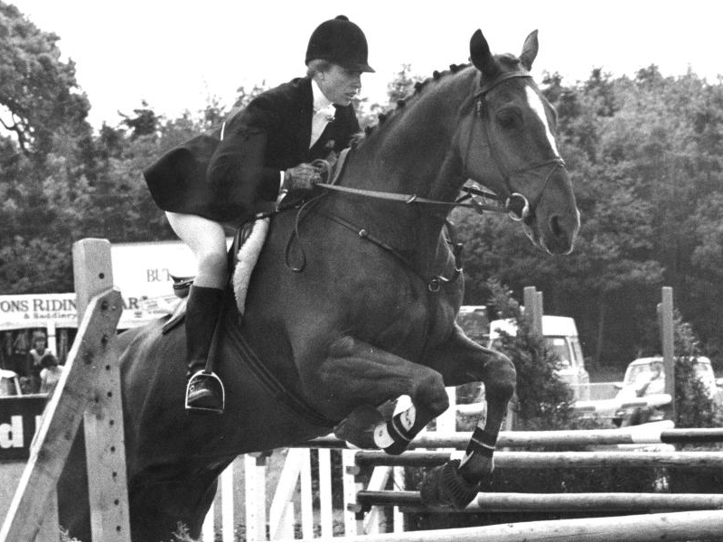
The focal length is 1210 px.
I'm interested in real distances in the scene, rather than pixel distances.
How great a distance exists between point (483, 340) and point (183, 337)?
22.2 ft

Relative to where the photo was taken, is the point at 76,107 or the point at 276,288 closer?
the point at 276,288

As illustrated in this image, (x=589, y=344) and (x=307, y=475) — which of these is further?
(x=589, y=344)

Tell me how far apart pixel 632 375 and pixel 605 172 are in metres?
16.8

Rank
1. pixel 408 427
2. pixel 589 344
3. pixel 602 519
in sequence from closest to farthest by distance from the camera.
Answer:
pixel 602 519, pixel 408 427, pixel 589 344

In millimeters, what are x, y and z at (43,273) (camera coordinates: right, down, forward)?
(-8268, 59, 31484)

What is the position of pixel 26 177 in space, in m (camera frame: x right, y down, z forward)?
(-9.93, -2.77, 35.85)

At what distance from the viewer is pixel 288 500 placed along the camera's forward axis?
7.21 m

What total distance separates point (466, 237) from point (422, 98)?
28.7m

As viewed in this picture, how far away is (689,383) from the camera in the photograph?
1079cm

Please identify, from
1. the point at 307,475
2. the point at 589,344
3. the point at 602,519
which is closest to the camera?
the point at 602,519

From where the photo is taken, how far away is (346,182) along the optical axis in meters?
5.02

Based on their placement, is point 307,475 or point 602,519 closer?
point 602,519

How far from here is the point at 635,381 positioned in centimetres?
1805

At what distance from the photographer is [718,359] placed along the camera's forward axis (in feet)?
109

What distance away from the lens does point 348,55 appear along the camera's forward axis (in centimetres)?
498

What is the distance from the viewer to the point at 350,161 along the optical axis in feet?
16.6

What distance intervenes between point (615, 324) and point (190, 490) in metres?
30.6

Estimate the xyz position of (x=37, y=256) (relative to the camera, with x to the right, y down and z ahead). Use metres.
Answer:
(-8.51, -0.39, 31.76)

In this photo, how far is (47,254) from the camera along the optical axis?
31750 mm

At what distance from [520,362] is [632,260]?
26.7 metres

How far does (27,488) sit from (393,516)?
426 centimetres

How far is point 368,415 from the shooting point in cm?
470
